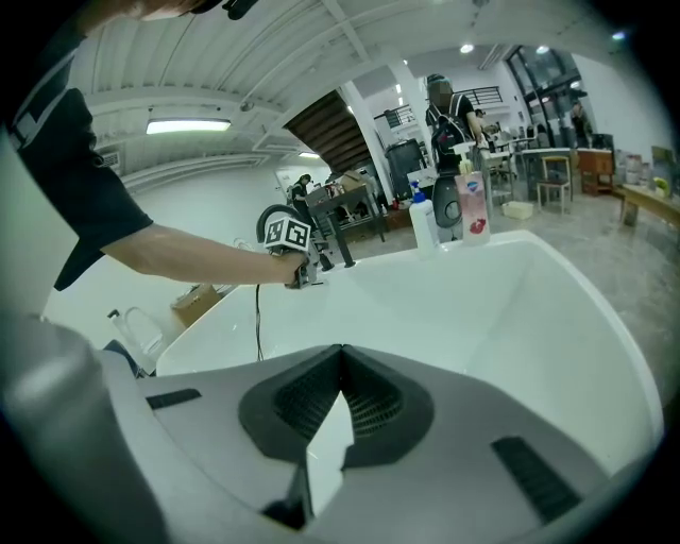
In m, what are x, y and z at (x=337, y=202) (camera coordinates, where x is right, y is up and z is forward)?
(-0.058, 0.975, 2.217)

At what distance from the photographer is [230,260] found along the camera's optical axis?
10.36 inches

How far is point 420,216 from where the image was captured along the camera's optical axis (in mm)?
347

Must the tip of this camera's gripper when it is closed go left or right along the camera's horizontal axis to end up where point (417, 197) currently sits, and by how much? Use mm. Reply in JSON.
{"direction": "right", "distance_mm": 191}

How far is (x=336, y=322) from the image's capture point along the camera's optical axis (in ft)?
2.16

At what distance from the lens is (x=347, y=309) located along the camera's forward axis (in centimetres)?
60.5

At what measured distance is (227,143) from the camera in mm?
2283

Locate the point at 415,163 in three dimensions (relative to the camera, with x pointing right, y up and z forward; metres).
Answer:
(1.155, 1.655, 2.089)

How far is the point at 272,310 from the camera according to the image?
84.4 cm

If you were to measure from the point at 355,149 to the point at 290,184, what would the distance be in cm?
214.2

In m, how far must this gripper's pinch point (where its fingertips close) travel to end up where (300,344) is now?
0.86

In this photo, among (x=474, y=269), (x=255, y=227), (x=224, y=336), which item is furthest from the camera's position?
(x=255, y=227)

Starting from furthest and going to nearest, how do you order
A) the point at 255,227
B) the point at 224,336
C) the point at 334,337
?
the point at 255,227 > the point at 224,336 > the point at 334,337

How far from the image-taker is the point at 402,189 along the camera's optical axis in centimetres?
238.8

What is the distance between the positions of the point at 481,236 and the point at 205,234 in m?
3.43

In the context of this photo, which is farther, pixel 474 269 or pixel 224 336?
pixel 224 336

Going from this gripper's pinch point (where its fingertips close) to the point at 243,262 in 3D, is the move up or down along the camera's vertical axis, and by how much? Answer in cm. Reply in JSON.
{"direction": "up", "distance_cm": 6.6}

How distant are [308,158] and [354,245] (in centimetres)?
484.0

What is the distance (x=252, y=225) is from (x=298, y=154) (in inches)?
108.94

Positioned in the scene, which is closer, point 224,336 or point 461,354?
point 461,354

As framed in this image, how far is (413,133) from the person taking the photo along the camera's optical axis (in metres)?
5.38

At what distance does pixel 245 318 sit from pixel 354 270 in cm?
82.9

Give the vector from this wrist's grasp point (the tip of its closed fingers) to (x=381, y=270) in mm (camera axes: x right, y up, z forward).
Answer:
(132, 51, 377)

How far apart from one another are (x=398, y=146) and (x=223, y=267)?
2.85 m

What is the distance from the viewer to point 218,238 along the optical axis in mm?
2507

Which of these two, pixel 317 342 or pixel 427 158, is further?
pixel 427 158

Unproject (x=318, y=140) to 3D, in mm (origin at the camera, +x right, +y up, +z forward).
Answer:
(-534, 2980, 3102)
